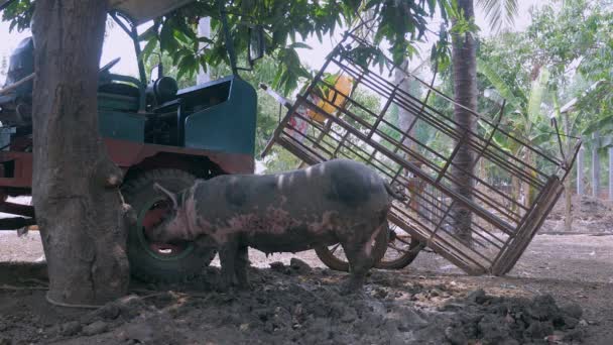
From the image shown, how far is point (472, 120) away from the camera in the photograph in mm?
9086

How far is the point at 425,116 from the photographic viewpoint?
695 centimetres

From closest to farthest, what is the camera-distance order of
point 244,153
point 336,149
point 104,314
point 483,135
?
1. point 104,314
2. point 244,153
3. point 336,149
4. point 483,135

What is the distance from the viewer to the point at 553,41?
1528cm

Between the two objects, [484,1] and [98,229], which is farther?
[484,1]

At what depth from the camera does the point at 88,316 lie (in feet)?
13.4

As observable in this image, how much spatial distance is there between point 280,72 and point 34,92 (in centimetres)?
265

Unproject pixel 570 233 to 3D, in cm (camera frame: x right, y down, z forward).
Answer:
(710, 164, 1569)

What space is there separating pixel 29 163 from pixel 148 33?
2.24m

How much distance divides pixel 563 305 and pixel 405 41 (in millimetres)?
2877

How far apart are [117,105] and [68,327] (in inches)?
91.4

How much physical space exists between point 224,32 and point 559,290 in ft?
14.3

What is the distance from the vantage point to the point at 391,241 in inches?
273

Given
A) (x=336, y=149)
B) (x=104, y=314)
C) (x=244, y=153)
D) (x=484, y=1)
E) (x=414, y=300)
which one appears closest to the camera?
(x=104, y=314)

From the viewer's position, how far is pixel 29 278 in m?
5.45

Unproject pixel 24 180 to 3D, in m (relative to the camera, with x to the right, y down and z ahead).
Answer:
(-2.33, 0.06, 4.82)

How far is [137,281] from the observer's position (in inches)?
207

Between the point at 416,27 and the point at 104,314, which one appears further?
the point at 416,27

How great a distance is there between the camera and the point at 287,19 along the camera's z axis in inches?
224

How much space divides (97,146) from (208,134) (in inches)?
53.3

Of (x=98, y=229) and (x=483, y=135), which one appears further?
(x=483, y=135)

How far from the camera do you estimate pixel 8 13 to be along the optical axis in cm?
673

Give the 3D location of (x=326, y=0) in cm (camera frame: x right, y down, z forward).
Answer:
(22, -190, 643)
